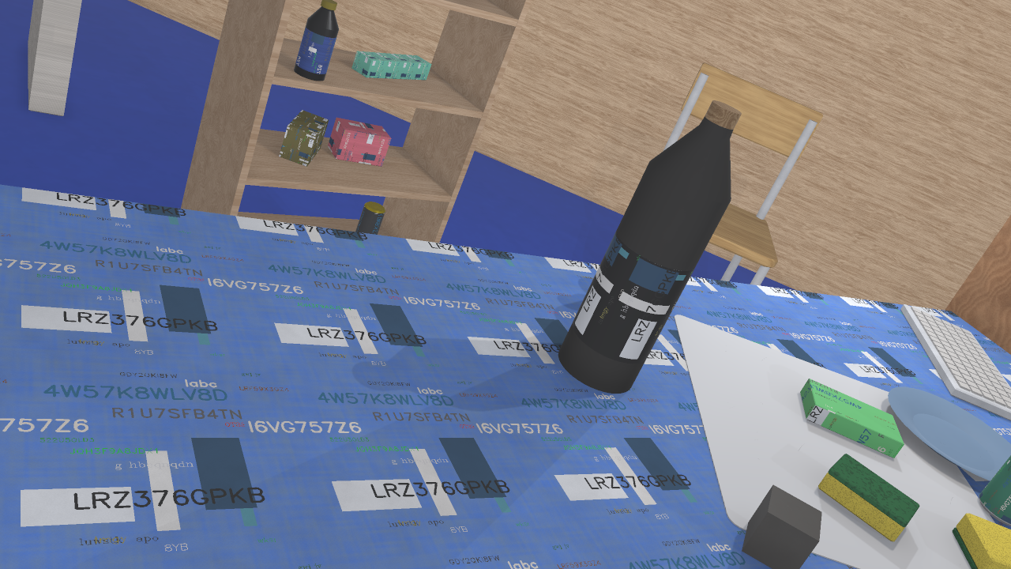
Looking at the box seen at [851, 418] and the sponge seen at [869, 497], what sits nearer the lens is the sponge.
From the camera's viewpoint, the closer of the cube seen at [782, 531] and the surface at [507, 95] is the cube seen at [782, 531].
The distance from the camera to the plate seen at [951, 431] is 116.1cm.
Relative to the camera, the surface at [700, 367] sits at a depth of 105.8cm.
The surface at [693, 283] is at a depth of 129.6cm.
Seen from the camera, the surface at [681, 154] lies at a depth of 83.3cm.
The range from the camera to the surface at [904, 145] is 362.3cm.
A straight line from the cube seen at [782, 531] to the plate seen at [951, 431] would be 54.1cm long.
